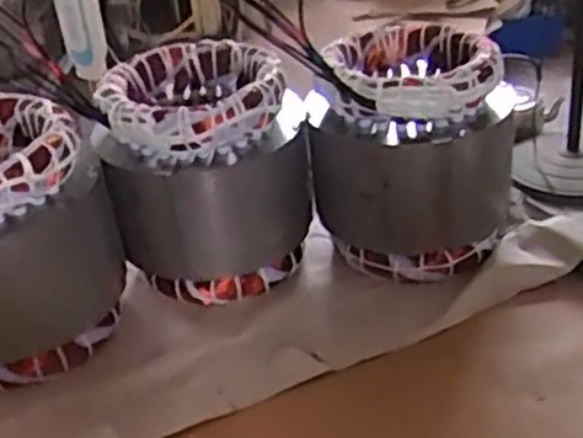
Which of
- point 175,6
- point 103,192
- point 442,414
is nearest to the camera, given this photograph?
point 442,414

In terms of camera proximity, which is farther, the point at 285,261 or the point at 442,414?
the point at 285,261

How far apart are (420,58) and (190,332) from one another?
0.919 ft

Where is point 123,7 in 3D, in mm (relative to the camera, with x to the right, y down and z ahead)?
(-467, -587, 2306)

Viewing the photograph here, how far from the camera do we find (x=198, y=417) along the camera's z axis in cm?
51.3

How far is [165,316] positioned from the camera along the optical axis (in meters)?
0.61

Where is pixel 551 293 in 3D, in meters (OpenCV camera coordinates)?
(0.189, 0.054, 0.585)

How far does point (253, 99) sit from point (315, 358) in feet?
0.59

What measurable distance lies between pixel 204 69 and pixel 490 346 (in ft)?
0.97

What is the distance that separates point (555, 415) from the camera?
49.3cm

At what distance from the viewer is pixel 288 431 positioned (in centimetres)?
50.3

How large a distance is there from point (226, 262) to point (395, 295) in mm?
128

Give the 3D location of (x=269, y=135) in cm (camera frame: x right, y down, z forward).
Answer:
(-1.5, -5.9, 58.4)

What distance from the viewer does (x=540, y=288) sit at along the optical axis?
0.59 m

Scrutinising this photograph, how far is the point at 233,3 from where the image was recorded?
2.55 metres

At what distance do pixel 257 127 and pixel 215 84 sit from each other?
9.2 centimetres

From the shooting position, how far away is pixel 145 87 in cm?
63.4

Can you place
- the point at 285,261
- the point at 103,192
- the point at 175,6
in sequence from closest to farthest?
1. the point at 103,192
2. the point at 285,261
3. the point at 175,6

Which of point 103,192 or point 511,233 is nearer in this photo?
point 103,192

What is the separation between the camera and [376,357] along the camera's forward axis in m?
0.55

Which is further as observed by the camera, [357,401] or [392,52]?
[392,52]

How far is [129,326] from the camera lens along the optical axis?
0.60m

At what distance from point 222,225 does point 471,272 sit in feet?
0.63
